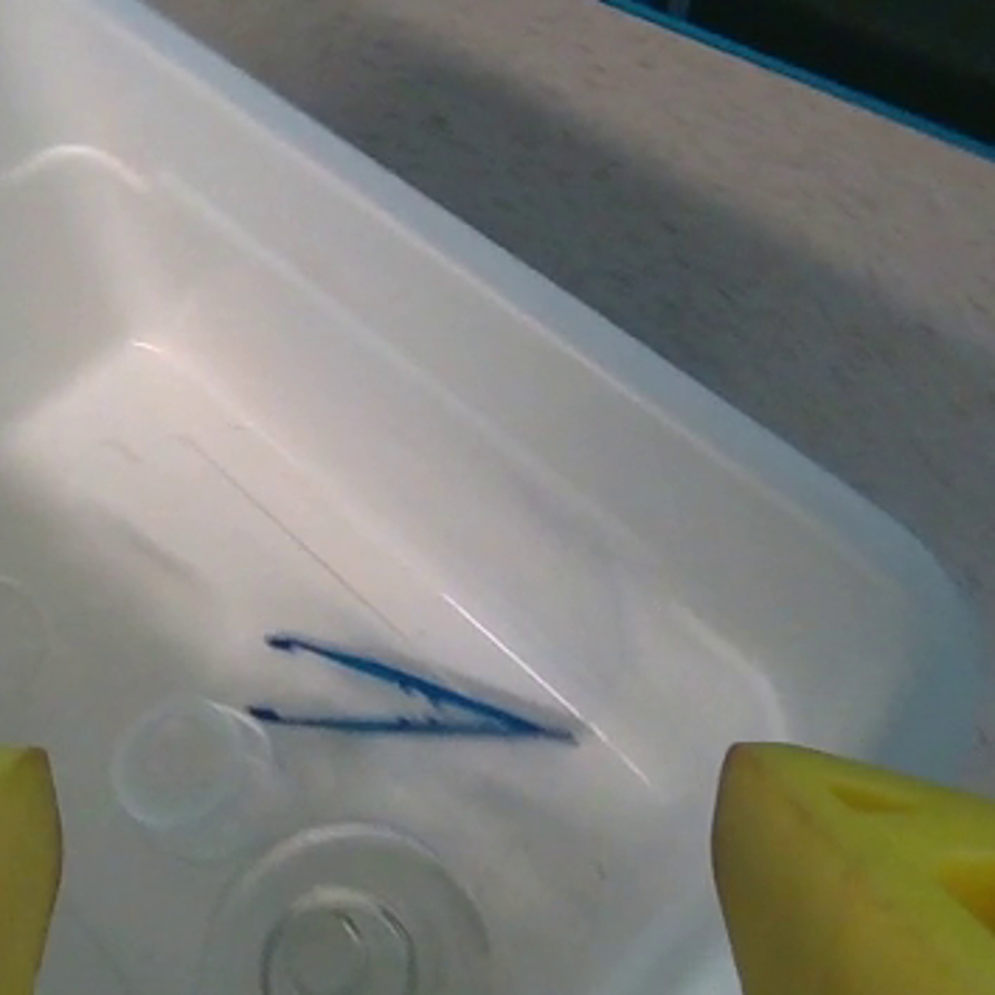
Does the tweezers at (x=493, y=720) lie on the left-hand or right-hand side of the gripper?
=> right
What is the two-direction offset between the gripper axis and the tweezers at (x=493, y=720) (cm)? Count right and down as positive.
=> [4, 19]
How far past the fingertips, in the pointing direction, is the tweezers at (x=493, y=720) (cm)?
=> 21
